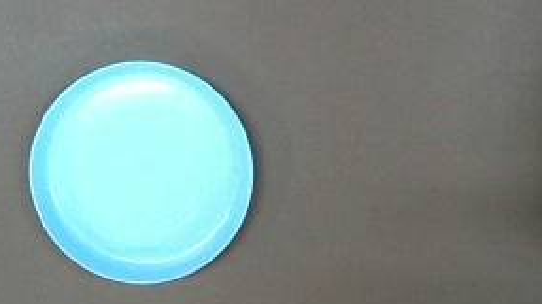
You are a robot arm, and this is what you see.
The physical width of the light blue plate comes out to 18.5 cm.
